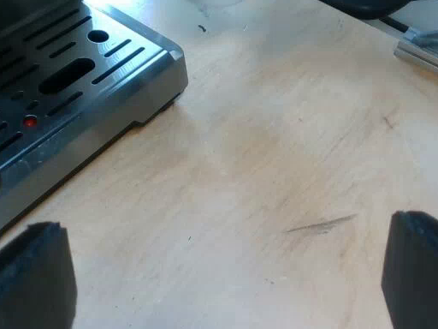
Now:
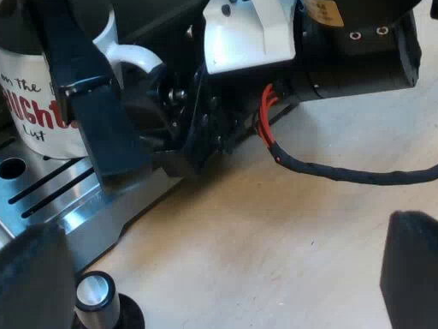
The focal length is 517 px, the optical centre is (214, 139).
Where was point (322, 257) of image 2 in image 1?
[199, 251]
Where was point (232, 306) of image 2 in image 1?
[110, 309]
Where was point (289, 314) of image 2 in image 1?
[167, 310]
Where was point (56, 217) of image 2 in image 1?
out of view
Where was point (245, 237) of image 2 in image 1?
[122, 239]
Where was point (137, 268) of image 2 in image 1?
hidden
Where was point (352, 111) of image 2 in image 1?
[224, 109]
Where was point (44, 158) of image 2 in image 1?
out of view
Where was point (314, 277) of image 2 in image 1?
[191, 271]
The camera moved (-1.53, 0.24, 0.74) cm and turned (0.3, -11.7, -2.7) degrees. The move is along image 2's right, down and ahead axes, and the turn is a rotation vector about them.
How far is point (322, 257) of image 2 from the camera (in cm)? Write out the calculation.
Match in image 1: (199, 251)
Lens distortion: small
Corrected for the turn = (199, 251) rotated by (-0.3, 11.7, 2.7) degrees = (300, 257)
Parallax in x = 300 - 322 = -22 px
Pixels from centre = 300 - 214 = 86 px
Depth = (focal length * move right - pixels from centre * move ahead) / parallax = (517 * (-1.53) - 86 * 0.74) / (-22) = (-791.01 - 63.64) / (-22) = -854.65 / (-22) = 38.8 cm
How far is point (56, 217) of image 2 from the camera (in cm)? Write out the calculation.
Match in image 1: out of view, so can't triangulate
Estimated depth ≈ 34.3 cm
